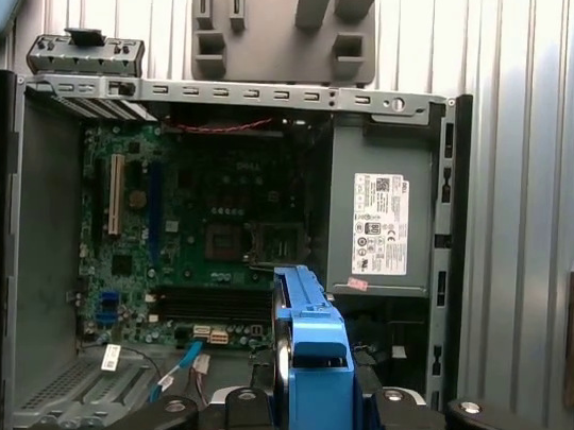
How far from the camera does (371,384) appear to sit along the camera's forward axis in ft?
0.42

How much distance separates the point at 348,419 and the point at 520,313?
0.44m

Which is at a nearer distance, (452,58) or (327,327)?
(327,327)

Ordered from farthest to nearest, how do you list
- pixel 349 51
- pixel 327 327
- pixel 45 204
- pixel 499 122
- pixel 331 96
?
pixel 499 122 → pixel 349 51 → pixel 45 204 → pixel 331 96 → pixel 327 327

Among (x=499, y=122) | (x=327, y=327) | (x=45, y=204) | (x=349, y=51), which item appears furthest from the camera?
(x=499, y=122)

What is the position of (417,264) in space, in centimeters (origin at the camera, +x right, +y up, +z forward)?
(10.1, -3.9, 32.7)

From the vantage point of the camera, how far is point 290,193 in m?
0.46

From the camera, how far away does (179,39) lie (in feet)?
1.55

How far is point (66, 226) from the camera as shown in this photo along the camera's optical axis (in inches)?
16.93

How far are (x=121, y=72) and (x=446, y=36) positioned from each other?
1.193 ft

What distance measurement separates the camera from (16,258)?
30.5 cm

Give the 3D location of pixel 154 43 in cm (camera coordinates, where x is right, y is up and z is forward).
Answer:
(-15.1, 19.6, 47.2)

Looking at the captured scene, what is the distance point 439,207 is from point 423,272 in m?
0.05

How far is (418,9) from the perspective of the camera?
0.48 m

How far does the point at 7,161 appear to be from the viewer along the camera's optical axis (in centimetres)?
30.1

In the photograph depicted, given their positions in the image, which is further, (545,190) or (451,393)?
(545,190)

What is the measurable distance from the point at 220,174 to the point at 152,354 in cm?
21.1

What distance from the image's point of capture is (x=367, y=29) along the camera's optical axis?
0.48 metres

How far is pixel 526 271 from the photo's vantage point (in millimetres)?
491

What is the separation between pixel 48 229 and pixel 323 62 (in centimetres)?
33.8

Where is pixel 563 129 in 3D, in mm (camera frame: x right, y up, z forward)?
(325, 101, 492)

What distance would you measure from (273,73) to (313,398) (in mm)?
405
